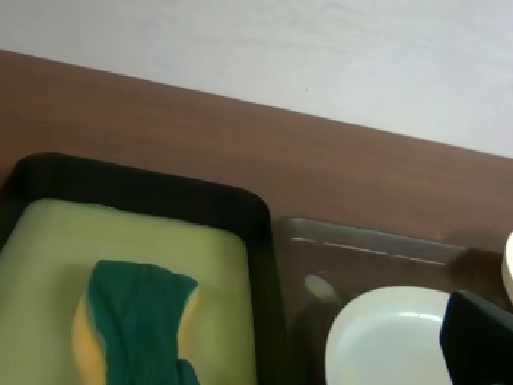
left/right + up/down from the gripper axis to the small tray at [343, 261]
10.8 centimetres to the right; 18.0 centimetres down

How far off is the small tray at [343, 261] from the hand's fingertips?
31.9 centimetres

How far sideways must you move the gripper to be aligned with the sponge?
4.1 centimetres to the left

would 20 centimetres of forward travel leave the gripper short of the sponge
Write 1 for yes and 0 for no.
0

